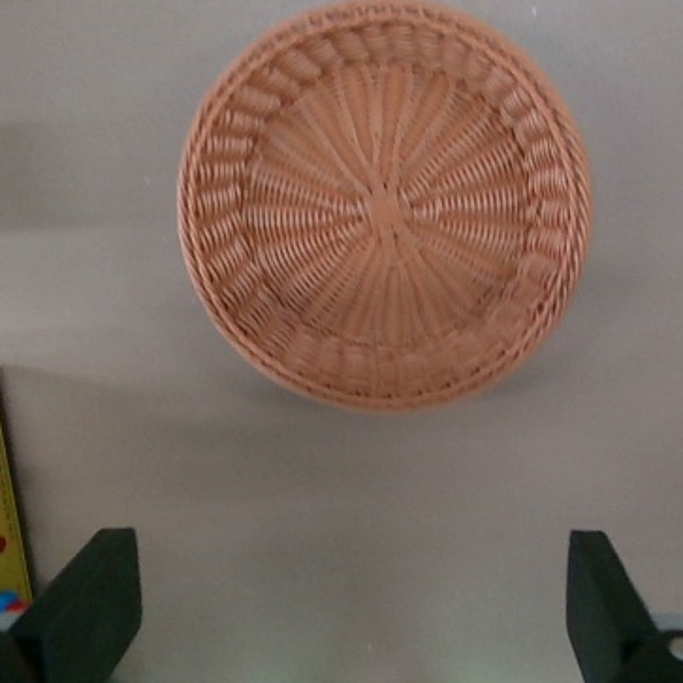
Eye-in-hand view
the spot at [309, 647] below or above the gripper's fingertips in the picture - Below.
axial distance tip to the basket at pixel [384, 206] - 16.2 in.
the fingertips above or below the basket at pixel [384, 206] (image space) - Below.
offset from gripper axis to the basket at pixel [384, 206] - Left 0.3 in, up 2.5 in.
